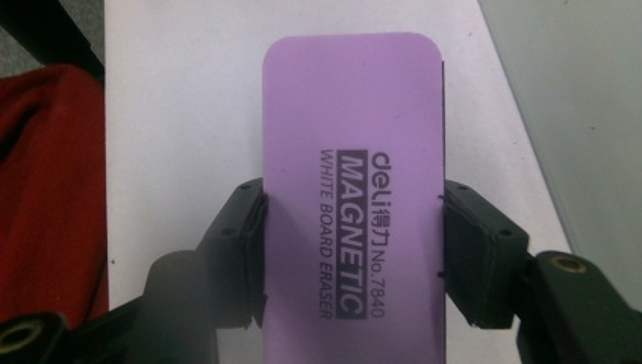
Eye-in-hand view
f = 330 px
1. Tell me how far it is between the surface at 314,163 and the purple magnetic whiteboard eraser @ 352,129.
About 12 mm apart.
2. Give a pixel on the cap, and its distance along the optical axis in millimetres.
I can't find the cap in this picture.
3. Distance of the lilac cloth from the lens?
The camera can't see the lilac cloth from here.
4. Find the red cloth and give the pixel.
46,197
